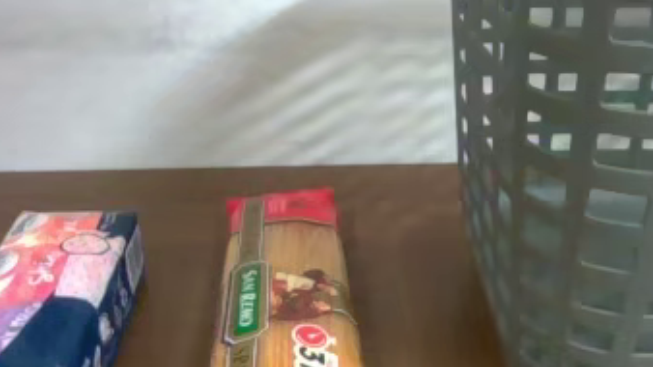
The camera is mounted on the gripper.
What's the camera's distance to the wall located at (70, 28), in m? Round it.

The wall located at (70, 28) sits 0.58 m from the camera.

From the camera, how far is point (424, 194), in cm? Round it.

The depth of point (424, 194) is 57 cm.

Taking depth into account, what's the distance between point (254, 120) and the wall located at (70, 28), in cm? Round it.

The straight-line distance between point (254, 120) and the wall located at (70, 28) is 17 cm.

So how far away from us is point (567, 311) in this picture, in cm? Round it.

The distance between the lens and point (567, 311) is 26 cm.

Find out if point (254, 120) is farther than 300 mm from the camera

Yes

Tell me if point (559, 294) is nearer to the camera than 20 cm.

No

